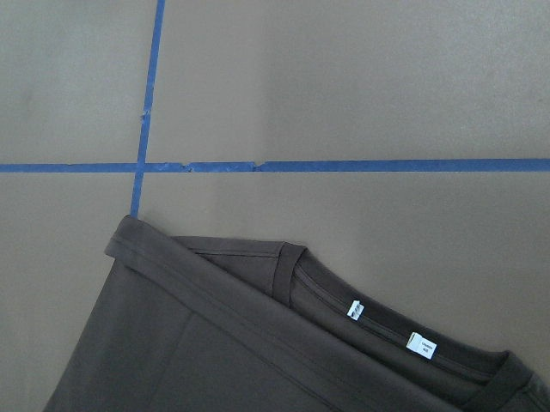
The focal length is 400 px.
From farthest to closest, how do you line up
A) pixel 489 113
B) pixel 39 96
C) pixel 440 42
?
pixel 39 96 > pixel 440 42 > pixel 489 113

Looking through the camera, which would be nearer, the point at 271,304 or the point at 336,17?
the point at 271,304

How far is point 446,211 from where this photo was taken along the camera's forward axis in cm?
31.5

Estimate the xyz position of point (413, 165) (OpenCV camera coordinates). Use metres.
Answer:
(0.114, -0.033, 0.329)

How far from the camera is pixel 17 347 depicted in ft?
1.360

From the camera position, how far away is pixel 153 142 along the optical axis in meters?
0.412

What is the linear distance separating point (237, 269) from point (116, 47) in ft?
0.969

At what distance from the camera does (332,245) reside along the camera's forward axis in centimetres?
33.7

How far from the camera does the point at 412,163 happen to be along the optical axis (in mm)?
329

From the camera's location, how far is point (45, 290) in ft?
1.373

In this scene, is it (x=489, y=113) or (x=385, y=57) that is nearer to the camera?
(x=489, y=113)

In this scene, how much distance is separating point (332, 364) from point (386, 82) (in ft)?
0.798

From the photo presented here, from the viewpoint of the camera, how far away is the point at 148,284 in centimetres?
38.2

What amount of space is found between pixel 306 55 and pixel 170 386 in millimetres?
330

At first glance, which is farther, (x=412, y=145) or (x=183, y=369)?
(x=183, y=369)

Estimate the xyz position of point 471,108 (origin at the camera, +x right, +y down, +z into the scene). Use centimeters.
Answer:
(15.9, -7.9, 32.4)

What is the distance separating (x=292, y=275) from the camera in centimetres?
34.2

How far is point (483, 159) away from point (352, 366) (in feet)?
0.637

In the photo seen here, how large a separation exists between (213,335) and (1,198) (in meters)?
0.312

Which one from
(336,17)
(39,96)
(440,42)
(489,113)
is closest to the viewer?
(489,113)

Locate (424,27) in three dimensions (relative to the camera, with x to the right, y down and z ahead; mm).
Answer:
(131, -156, 349)

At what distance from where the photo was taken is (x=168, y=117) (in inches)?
16.22

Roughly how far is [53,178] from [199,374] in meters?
0.272
